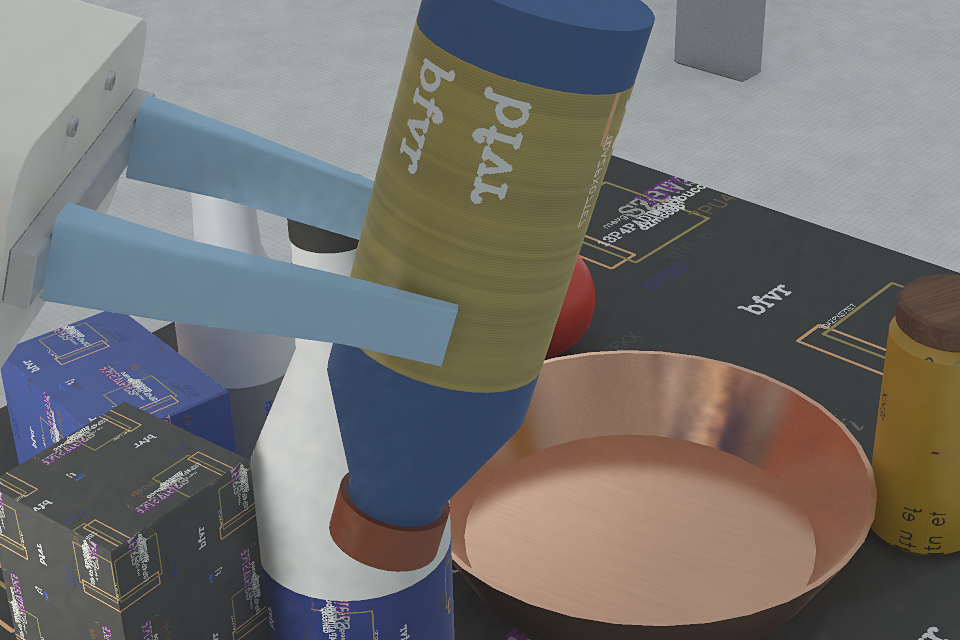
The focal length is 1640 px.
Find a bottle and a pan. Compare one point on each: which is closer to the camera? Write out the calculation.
Bottle: at (476, 243), depth ≈ 37.2 cm
Pan: at (661, 502), depth ≈ 89.6 cm
Depths: 37.2 < 89.6
Closer to the camera: bottle
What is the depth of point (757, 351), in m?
1.04
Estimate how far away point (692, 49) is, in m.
3.02
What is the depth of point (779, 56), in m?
3.08
